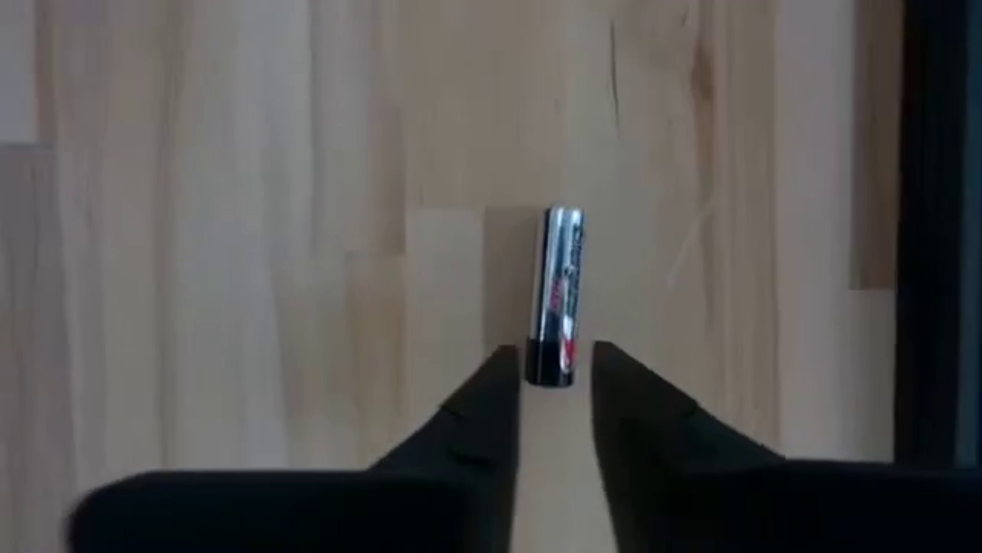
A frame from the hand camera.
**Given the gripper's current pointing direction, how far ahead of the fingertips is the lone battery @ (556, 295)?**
Along the gripper's pointing direction, the lone battery @ (556, 295) lies ahead of the fingertips by 3.0 cm.

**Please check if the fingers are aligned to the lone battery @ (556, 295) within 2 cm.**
Yes.

